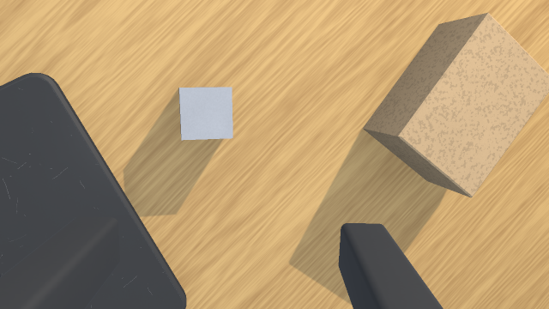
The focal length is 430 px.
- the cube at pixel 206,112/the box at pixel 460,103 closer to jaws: the cube
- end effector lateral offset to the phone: left by 9 cm
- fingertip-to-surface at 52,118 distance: 13 cm
